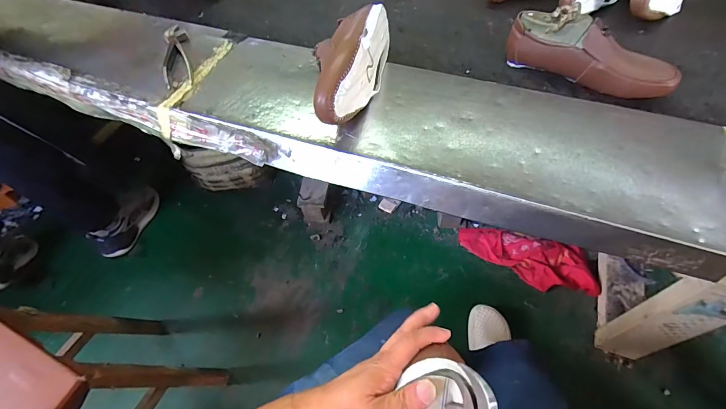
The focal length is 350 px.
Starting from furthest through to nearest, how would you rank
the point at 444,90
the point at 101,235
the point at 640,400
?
the point at 101,235, the point at 640,400, the point at 444,90

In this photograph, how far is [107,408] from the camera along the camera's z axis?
1.01 meters

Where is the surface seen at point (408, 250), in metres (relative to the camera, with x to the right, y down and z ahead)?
(0.155, 0.157, 1.198)

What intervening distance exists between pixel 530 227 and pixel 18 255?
1452 millimetres

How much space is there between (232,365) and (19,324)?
484 mm

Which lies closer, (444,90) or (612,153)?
(612,153)

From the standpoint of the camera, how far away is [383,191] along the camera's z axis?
50.2 centimetres

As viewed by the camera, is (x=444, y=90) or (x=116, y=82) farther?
(x=116, y=82)

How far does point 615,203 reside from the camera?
42.2 cm

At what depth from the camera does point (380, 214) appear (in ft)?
4.18

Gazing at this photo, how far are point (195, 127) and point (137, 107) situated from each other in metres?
0.12

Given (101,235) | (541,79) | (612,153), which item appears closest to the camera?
(612,153)

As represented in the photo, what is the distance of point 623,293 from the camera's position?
96.7 centimetres

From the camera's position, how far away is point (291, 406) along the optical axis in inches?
12.48

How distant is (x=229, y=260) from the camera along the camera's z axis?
3.939 feet

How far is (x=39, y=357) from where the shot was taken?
1.801 feet

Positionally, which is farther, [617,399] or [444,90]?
[617,399]

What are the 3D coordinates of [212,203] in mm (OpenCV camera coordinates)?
(-573, -5, 1366)

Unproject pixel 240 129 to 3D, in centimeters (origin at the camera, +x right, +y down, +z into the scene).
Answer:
(-18.9, -11.7, 55.4)

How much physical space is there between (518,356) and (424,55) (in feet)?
1.83

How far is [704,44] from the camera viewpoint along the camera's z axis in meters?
0.65

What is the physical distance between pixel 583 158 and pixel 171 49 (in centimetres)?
72.8

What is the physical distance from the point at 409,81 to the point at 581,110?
0.865ft
